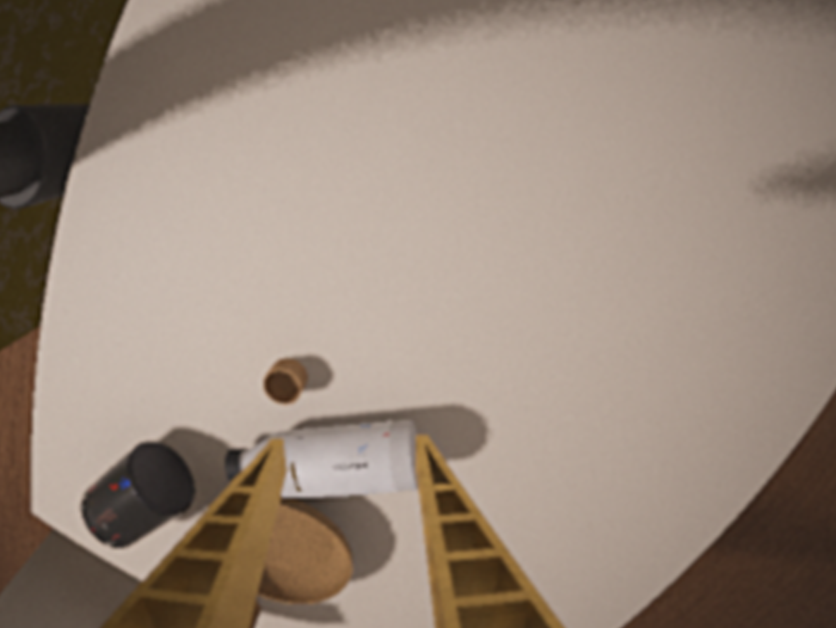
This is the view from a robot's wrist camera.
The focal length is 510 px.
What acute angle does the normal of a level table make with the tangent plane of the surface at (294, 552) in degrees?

90

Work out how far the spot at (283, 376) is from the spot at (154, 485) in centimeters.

15.3

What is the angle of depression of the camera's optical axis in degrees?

70

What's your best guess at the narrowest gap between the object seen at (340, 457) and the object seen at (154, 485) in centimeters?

5.4

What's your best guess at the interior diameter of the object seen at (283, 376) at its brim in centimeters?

2.9

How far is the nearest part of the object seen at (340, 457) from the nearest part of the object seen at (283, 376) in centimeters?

2.4

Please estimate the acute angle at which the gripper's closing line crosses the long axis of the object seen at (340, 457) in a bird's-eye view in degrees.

8

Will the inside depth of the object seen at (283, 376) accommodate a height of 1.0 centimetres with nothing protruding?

Yes

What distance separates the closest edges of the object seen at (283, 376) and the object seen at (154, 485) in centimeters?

13.2

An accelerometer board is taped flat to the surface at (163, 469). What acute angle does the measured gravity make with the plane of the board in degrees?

0

